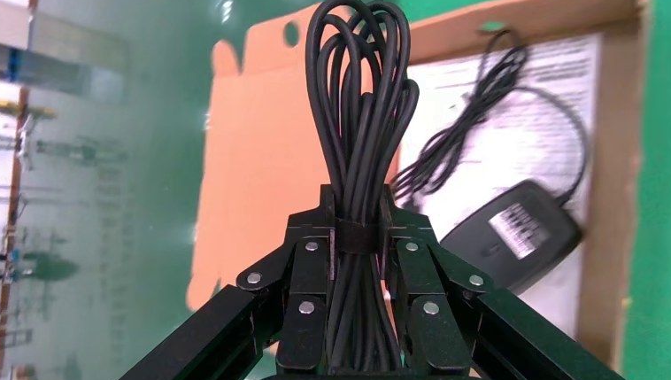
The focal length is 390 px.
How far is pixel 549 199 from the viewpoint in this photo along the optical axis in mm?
238

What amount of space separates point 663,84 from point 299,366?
251mm

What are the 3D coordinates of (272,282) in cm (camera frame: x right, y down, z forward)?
(-1.8, 2.6, 10.7)

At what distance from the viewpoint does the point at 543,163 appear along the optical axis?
0.250 metres

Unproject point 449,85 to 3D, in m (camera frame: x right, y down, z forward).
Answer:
(0.087, -0.080, 0.296)

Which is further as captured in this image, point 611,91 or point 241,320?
point 611,91

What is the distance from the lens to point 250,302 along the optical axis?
0.325 ft

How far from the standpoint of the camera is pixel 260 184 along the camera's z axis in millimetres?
426

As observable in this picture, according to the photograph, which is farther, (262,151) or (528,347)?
(262,151)

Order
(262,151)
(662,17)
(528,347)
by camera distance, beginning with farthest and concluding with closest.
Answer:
(262,151)
(662,17)
(528,347)

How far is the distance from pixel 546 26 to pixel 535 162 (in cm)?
8.8

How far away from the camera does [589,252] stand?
23.1cm

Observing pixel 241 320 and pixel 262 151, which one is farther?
pixel 262 151

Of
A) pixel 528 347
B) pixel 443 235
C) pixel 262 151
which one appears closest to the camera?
pixel 528 347

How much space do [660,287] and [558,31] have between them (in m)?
0.164

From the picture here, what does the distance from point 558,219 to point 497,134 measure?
71 millimetres

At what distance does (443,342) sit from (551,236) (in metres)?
0.184

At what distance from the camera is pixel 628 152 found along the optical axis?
22.1 cm

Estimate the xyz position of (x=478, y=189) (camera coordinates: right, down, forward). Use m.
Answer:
(0.103, -0.001, 0.277)

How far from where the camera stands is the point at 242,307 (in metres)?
0.097

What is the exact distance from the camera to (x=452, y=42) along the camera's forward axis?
285 millimetres

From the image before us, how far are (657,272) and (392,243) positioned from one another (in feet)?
0.597

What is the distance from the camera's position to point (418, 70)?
31.4 cm
